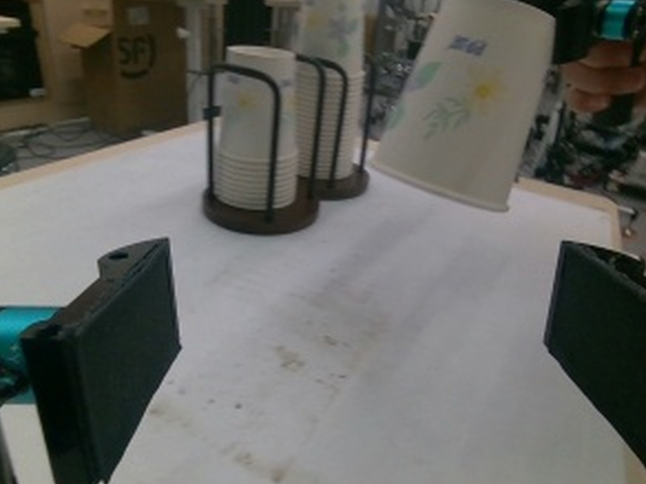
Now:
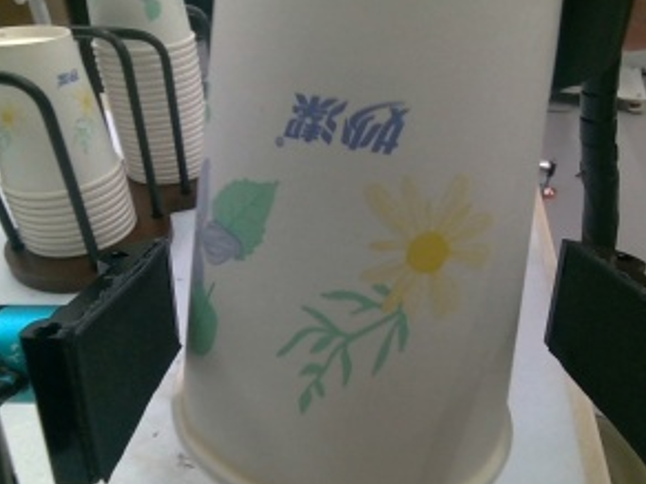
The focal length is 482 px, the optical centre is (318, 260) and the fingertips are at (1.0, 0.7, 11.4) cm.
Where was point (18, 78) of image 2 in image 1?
[267, 76]
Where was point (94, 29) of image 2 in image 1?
[305, 57]
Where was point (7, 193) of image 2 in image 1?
[222, 155]
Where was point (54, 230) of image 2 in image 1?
[247, 187]
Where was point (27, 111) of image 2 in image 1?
[260, 99]
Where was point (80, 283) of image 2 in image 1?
[258, 227]
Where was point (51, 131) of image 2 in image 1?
[276, 114]
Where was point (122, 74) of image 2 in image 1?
[315, 91]
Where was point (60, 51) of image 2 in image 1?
[287, 66]
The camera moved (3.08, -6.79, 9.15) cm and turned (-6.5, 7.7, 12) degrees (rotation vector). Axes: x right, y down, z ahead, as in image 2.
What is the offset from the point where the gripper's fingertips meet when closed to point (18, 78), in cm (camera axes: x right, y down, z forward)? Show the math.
In image 1: (267, 76)
Lens distortion: small
Corrected for the turn = (267, 76) rotated by (6.5, -7.7, -12) degrees = (149, 27)
Shift in x = 149 − 18 = 131 px
Pixels from centre = 149 − 318 = -169 px
Depth = (focal length × move right − pixels from centre × move ahead) / shift = (482 × 3.08 − (-169) × 9.15) / 131 = (1484.56 − (-1546.35)) / 131 = 3030.91 / 131 = 23.1 cm
Right of the camera ≈ -14.6 cm
Down from the camera ≈ -8.9 cm
From the fingertips = (right, down, depth) − fingertips = (-14.6, -8.9, 23.1) − (1.0, 0.7, 11.4) = (-15.6, -9.6, 11.7) cm
If I closed now, would that point be between the fingertips? no
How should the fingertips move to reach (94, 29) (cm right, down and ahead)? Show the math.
In image 1: (305, 57)
Lens distortion: small
Corrected for the turn = (305, 57) rotated by (6.5, -7.7, -12) degrees = (186, 0)
Shift in x = 186 − 94 = 92 px
Pixels from centre = 186 − 318 = -132 px
Depth = (focal length × move right − pixels from centre × move ahead) / shift = (482 × 3.08 − (-132) × 9.15) / 92 = (1484.56 − (-1207.8)) / 92 = 2692.36 / 92 = 29.3 cm
Right of the camera ≈ -13.8 cm
Down from the camera ≈ -14.2 cm
From the fingertips = (right, down, depth) − fingertips = (-13.8, -14.2, 29.3) − (1.0, 0.7, 11.4) = (-14.8, -14.9, 17.9) cm
If I closed now, would that point be between the fingertips? no
